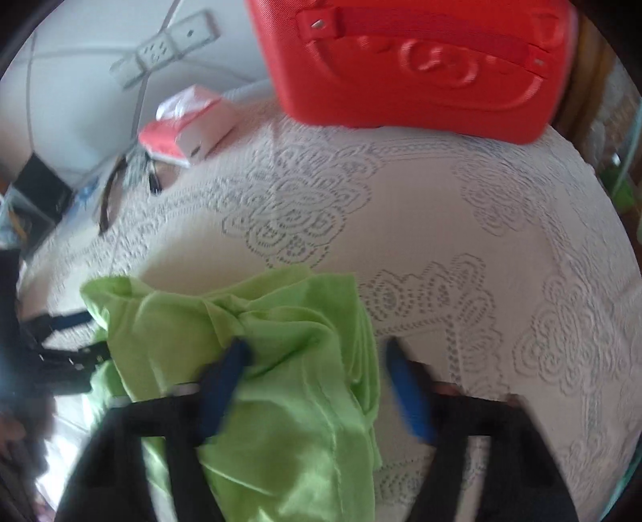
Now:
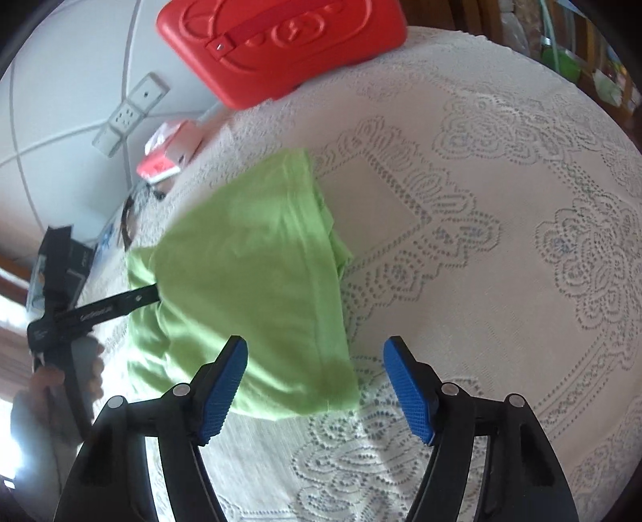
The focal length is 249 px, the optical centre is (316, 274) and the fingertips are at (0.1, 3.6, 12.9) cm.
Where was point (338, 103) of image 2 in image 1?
[436, 198]
